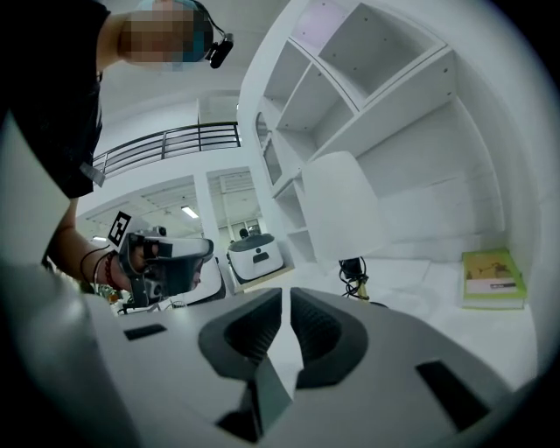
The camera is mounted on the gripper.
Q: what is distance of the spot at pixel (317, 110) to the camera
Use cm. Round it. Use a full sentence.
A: The spot at pixel (317, 110) lies at roughly 56 centimeters from the camera.
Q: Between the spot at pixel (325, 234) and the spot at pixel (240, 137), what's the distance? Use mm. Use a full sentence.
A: The distance separating the spot at pixel (325, 234) and the spot at pixel (240, 137) is roughly 3097 millimeters.
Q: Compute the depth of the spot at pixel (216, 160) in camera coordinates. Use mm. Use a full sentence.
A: Relative to the camera, the spot at pixel (216, 160) sits at a depth of 2070 millimeters.
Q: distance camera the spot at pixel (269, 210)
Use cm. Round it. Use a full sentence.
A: Looking through the camera, the spot at pixel (269, 210) is about 174 centimeters away.
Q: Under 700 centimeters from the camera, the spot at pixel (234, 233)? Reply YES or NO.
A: YES
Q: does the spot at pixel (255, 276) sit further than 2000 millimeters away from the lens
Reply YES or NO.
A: NO
